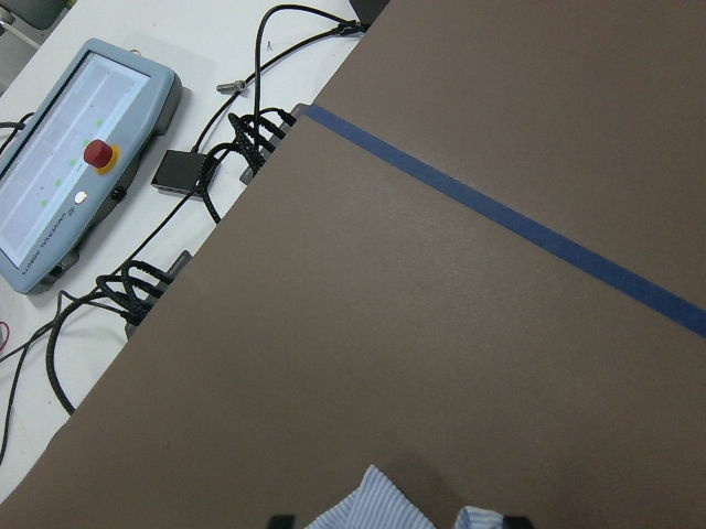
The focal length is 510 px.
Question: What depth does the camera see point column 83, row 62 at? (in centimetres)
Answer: 65.9 centimetres

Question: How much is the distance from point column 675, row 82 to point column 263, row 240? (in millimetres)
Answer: 240 millimetres

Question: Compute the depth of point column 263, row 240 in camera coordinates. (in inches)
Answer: 12.8 inches

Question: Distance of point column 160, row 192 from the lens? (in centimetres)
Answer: 54.8 centimetres

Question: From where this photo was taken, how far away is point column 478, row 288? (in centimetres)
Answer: 25.3 centimetres

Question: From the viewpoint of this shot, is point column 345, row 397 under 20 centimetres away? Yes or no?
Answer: no

